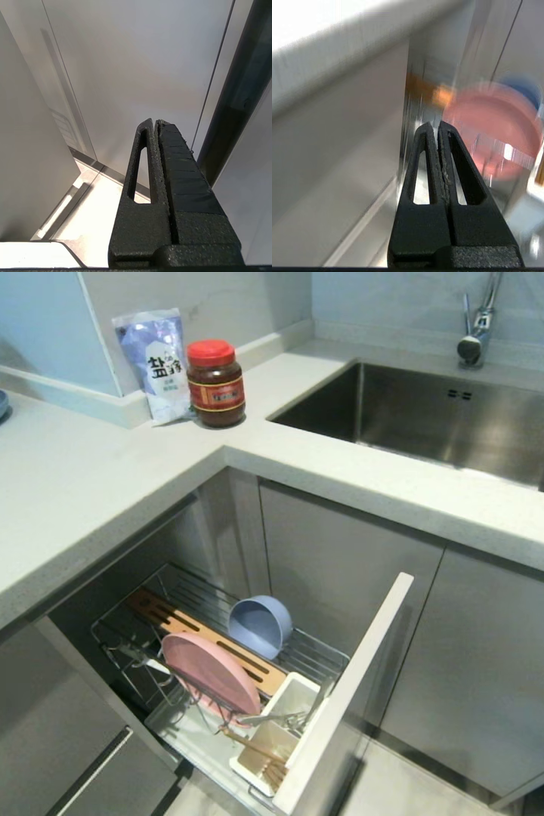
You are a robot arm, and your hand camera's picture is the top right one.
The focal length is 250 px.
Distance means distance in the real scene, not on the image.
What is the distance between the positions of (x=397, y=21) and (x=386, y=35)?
19mm

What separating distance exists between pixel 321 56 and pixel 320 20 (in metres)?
0.026

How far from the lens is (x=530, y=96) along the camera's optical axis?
21.24 inches

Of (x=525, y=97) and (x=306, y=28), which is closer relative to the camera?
(x=306, y=28)

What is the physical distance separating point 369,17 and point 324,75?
66 mm

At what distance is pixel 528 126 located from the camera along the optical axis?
473mm

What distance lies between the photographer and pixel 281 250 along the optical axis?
31.6 cm

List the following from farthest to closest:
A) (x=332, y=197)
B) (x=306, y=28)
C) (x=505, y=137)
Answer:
(x=505, y=137) → (x=332, y=197) → (x=306, y=28)

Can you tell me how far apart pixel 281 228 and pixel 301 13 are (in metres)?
0.237

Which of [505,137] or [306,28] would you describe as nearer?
[306,28]

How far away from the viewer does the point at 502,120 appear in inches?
19.86

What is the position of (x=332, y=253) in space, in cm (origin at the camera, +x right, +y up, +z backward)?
(-14.5, -22.7, -47.2)

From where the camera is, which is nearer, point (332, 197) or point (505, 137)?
point (332, 197)

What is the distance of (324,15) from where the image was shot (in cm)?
18.9

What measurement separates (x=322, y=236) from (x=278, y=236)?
11.2cm

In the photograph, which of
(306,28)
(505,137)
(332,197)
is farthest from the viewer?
(505,137)

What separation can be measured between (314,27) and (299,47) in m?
0.020

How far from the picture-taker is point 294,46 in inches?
6.68

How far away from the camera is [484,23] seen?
62.6 cm

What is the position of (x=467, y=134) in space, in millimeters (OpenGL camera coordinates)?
(131, 4, -540)

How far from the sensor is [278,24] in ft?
0.557

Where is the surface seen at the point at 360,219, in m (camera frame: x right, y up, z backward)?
(-0.098, -0.172, -0.506)

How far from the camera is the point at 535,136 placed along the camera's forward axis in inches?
18.28
